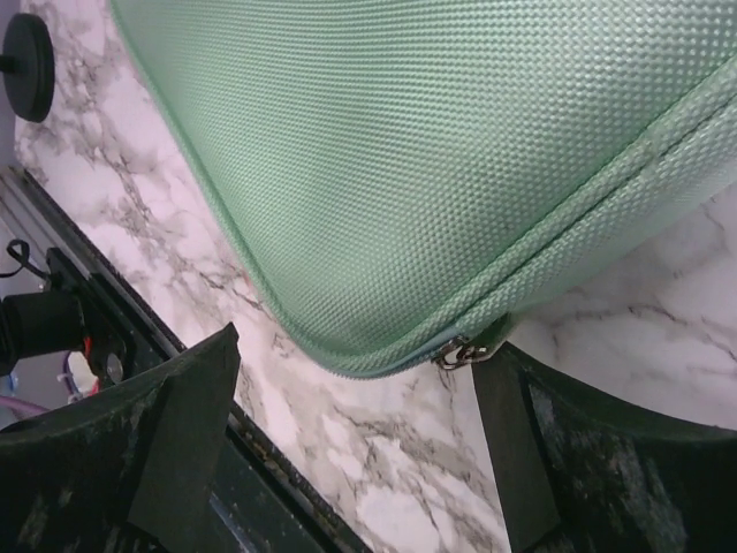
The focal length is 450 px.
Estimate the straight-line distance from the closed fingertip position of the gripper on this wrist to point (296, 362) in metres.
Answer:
0.143

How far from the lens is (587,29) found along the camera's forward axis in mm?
90

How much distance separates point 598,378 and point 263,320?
202mm

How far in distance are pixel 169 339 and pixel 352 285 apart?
30.5cm

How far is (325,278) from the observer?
135 millimetres

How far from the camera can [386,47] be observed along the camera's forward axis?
0.114m

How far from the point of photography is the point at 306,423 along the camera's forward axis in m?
0.283

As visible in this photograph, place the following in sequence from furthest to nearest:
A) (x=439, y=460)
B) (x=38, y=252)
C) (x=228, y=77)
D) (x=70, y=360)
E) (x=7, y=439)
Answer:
(x=38, y=252) → (x=70, y=360) → (x=439, y=460) → (x=228, y=77) → (x=7, y=439)

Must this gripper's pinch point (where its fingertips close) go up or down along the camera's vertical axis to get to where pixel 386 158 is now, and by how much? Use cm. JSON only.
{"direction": "up", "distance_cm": 5.1}

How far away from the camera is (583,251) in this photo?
97 mm

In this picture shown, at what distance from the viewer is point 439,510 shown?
22.9 cm

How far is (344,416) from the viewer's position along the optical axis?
26.2 cm

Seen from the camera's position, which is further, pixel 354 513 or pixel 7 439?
pixel 354 513

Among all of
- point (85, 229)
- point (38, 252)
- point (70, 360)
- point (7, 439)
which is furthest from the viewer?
point (38, 252)

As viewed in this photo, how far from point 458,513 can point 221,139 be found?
20.1cm

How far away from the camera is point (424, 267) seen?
0.115 m

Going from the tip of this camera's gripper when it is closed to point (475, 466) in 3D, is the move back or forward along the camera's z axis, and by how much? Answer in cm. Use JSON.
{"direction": "forward", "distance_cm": 6.5}

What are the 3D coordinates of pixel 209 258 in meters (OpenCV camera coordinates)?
(-0.119, -0.015, 0.329)

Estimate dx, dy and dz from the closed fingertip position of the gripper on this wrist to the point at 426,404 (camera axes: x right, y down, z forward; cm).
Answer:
(3.4, 4.4, 7.8)

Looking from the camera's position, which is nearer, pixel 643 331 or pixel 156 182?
pixel 643 331

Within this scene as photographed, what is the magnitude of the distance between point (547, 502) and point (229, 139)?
0.138m

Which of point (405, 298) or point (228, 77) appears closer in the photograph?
point (405, 298)

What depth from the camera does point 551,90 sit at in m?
0.094

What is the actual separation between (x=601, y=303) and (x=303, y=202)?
120 mm

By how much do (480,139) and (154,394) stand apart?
0.295 ft

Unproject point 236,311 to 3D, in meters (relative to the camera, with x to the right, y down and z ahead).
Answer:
(-0.094, 0.023, 0.315)

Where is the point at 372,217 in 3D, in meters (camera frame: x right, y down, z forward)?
(0.000, -0.017, 0.122)
